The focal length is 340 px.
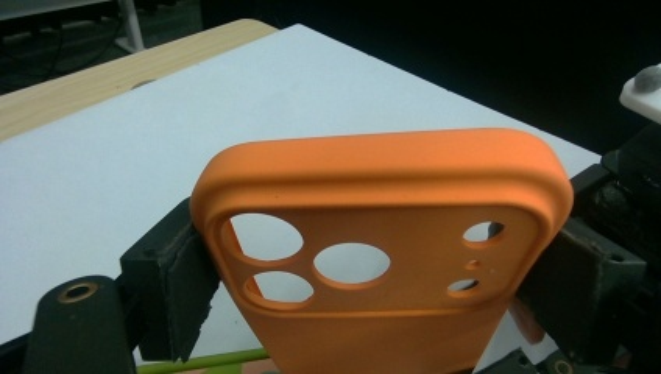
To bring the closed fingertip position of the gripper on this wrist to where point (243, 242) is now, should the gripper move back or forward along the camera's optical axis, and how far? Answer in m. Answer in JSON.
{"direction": "forward", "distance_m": 0.127}

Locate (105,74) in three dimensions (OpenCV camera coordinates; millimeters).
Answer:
(-258, -130, 386)

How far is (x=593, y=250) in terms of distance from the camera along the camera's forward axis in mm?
63

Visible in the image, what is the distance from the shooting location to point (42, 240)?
0.706ft

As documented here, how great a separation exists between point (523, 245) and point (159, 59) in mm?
470

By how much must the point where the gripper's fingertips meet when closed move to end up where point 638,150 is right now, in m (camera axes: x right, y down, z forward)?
(0.108, -0.020, 0.016)

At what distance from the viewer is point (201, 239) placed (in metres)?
0.076

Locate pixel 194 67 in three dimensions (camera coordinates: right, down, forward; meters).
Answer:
(-0.154, -0.136, 0.385)

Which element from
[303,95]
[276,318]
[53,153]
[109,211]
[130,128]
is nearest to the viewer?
[276,318]

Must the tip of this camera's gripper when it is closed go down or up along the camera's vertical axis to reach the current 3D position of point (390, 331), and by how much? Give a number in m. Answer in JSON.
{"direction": "down", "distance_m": 0.034}

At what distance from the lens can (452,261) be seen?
2.86 inches

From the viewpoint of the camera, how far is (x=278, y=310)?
91 millimetres

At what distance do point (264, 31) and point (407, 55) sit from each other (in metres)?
0.586

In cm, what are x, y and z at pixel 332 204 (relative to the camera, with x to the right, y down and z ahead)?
(0.1, 0.3, 6.1)

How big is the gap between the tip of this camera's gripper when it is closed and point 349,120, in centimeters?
26.4

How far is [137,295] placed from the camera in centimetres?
6.7

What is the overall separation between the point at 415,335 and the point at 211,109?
30.5 cm

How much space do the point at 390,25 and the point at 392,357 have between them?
105.1 centimetres

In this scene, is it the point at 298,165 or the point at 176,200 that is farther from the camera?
the point at 176,200

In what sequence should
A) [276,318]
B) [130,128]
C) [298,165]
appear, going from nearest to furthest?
[298,165], [276,318], [130,128]

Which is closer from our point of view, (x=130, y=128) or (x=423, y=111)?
(x=130, y=128)

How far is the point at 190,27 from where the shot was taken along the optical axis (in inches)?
75.30

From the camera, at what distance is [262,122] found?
33.7 centimetres

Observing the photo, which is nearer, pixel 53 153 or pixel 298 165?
pixel 298 165

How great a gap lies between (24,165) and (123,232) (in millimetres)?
105

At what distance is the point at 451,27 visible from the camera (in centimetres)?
85.7

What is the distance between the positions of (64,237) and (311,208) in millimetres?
233
